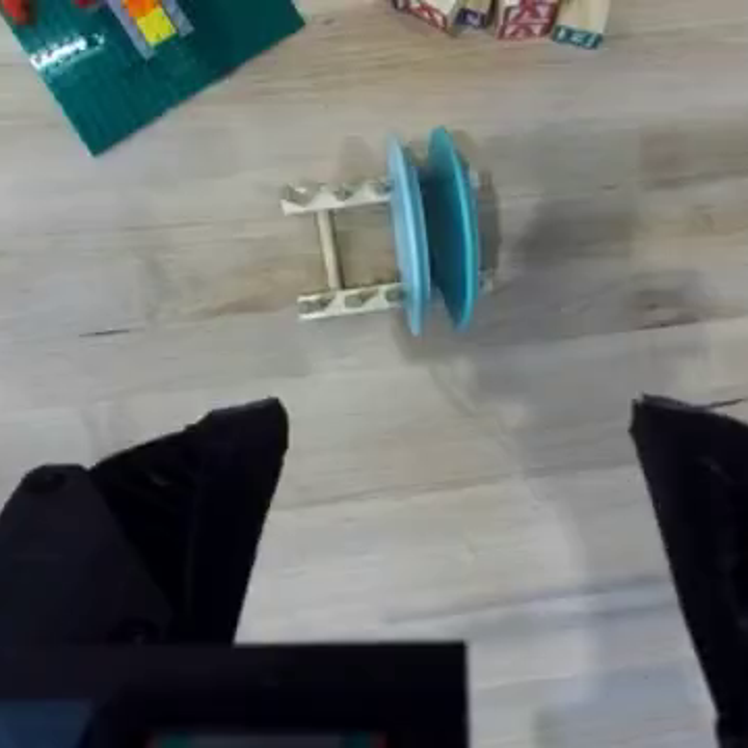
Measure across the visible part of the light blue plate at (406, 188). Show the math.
Physical size ≈ 10.1 cm
Edge pixels: (400, 141), (420, 331)
Size in pixels = √((420 − 400)² + (331 − 141)²) = 191 px
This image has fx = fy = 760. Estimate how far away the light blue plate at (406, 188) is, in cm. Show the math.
Distance = focal length × physical size ÷ size in pixels = 760 × 10.1 ÷ 191 = 40.2 cm
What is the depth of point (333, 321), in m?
0.503
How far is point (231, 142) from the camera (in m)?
0.489
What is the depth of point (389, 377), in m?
0.507
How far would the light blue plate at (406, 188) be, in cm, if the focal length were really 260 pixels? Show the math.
Distance = focal length × physical size ÷ size in pixels = 260 × 10.1 ÷ 191 = 13.7 cm
